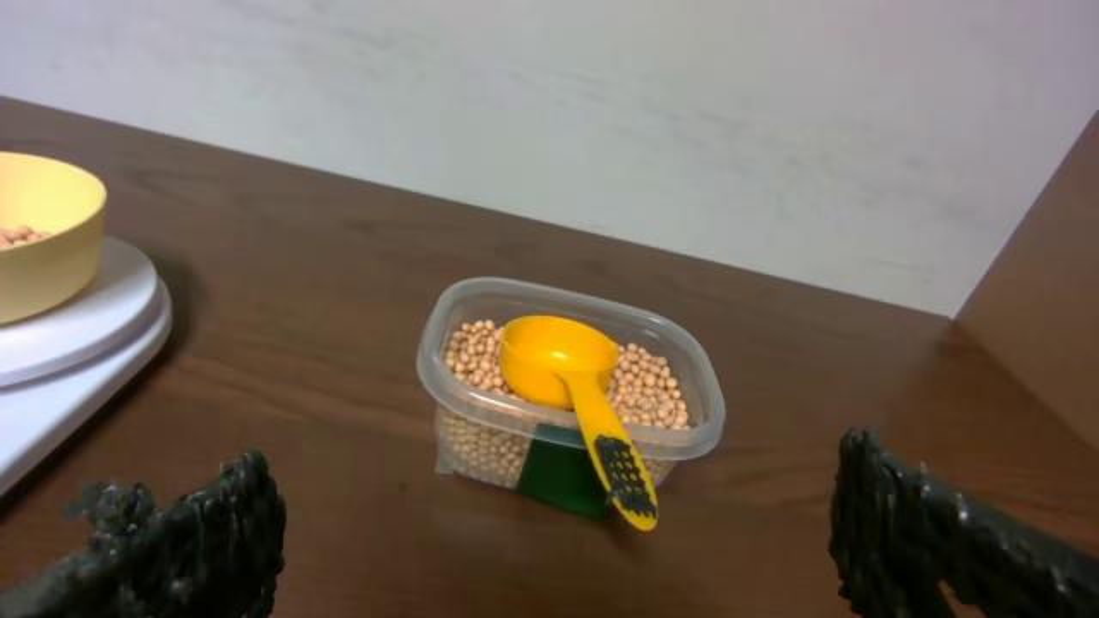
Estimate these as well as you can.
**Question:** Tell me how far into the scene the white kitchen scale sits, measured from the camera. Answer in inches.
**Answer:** 10.1in

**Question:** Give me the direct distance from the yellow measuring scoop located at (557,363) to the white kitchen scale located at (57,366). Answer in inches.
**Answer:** 9.5in

